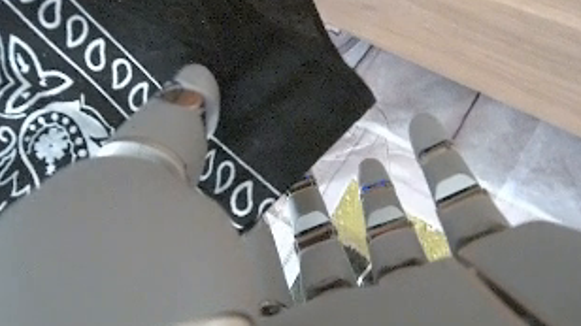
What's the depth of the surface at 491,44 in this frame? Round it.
41 centimetres

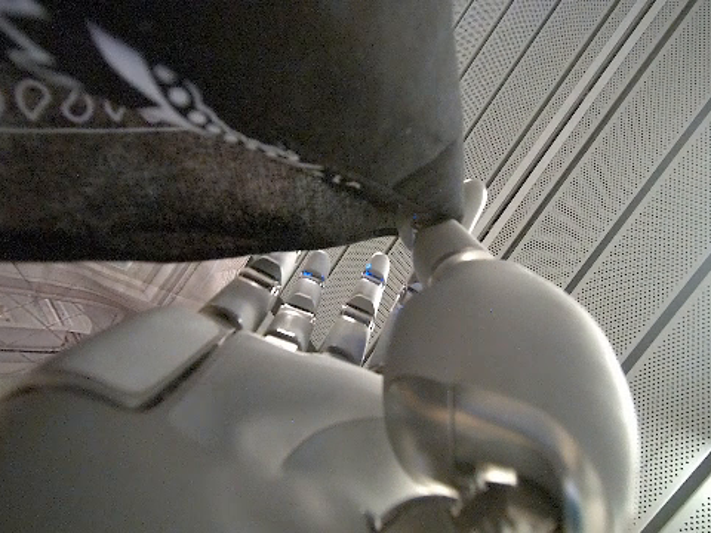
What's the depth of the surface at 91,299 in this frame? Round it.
54 centimetres

